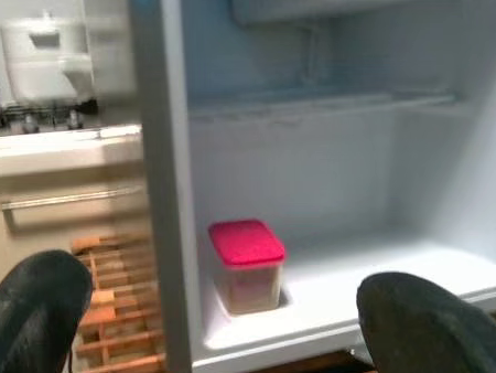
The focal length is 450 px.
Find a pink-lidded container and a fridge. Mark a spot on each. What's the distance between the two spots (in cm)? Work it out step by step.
Pink-lidded container: pixel (250, 252), depth ~ 43.7 cm
Fridge: pixel (319, 78), depth ~ 67.8 cm
Difference in the image plane ~ 29.6 cm
Depth difference = 67.8 - 43.7 = 24.1 cm
Straight-line distance = sqrt(difference in the image plane**2 + depth difference**2) = sqrt(29.6**2 + 24.1**2) = 38.2 cm
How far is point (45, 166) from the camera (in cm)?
72.0
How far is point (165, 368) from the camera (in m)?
0.407
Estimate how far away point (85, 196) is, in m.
0.756
